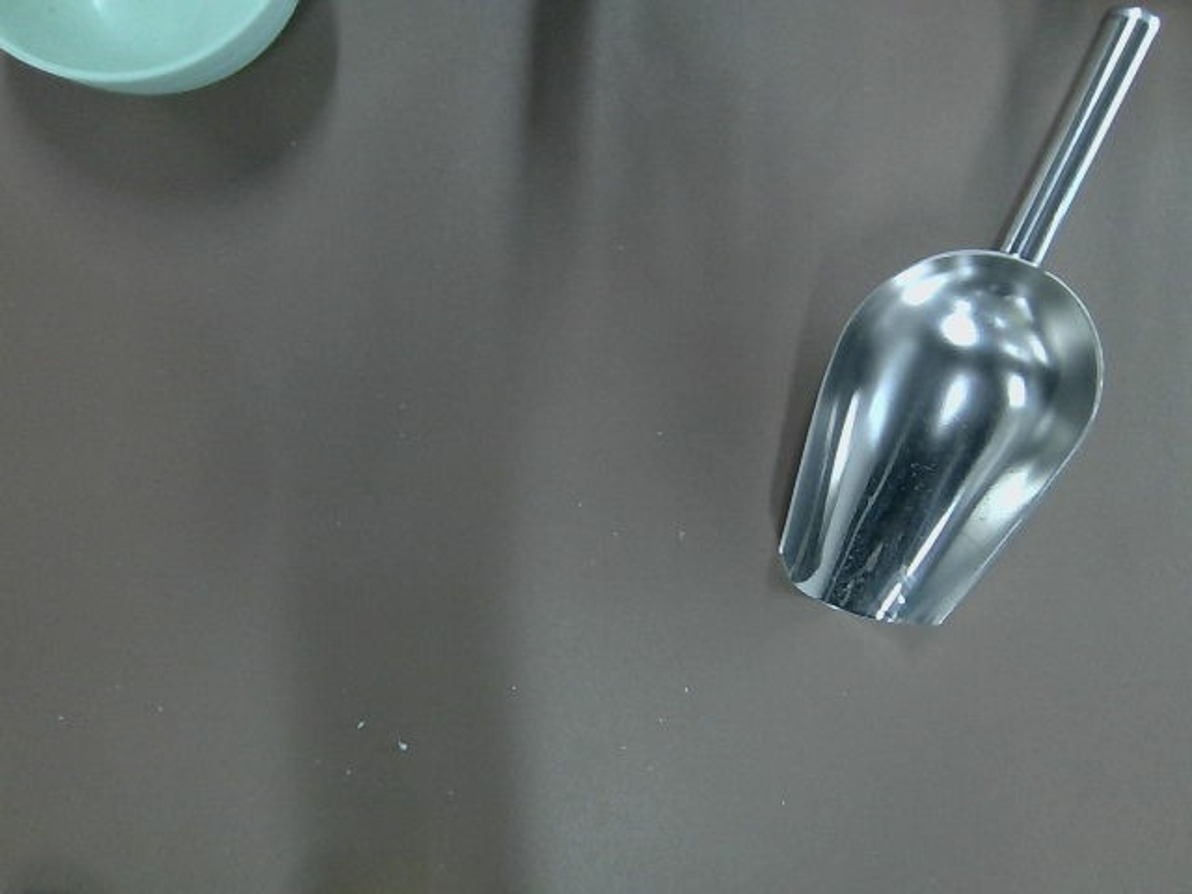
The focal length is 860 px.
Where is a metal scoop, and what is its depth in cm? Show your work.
Pixel: (941, 449)
Opposite edges: (919, 260), (1101, 393)
Size in the image = √((1101 - 919)² + (393 - 260)²) = 225 px
Real size ≈ 8.6 cm
Distance = focal length · real size / size in the image = 860 · 8.6 / 225 = 32.9 cm
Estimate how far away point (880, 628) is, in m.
0.350
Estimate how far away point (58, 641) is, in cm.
34.9
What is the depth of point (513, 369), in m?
0.349
